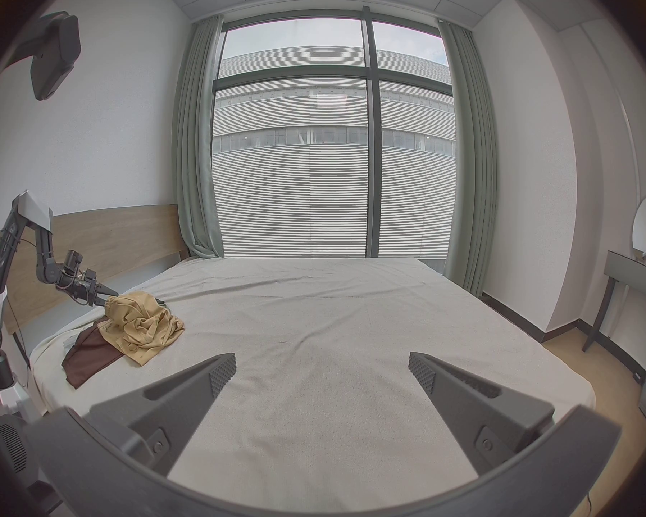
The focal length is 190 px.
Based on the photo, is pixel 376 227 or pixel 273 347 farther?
pixel 376 227

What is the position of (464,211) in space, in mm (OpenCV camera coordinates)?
(1147, -386, 1260)

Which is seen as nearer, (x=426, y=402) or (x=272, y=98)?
(x=426, y=402)

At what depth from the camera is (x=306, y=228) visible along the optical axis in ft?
5.035

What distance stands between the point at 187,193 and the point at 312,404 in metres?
1.634

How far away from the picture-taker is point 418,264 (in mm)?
1270

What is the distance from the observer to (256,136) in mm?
1326

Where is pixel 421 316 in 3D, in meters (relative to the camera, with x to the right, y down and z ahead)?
(0.370, 0.215, 0.633)

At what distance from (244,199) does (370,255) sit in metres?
1.148

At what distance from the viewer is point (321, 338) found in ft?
1.773

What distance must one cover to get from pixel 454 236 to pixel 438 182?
46.7cm

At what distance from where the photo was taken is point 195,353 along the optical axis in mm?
442

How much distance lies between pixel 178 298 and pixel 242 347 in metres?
0.523

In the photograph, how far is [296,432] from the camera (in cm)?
26.3

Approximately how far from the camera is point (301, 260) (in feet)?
4.643

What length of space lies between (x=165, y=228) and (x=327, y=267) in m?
1.274

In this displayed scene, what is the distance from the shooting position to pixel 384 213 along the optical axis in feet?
4.658

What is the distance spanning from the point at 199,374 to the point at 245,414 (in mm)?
371

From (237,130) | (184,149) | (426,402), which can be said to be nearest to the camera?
(426,402)

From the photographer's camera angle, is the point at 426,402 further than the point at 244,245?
No

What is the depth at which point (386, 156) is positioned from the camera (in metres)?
1.313

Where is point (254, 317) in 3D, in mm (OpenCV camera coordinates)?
(-254, 216, 643)

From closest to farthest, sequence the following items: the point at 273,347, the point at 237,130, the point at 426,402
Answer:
1. the point at 426,402
2. the point at 273,347
3. the point at 237,130
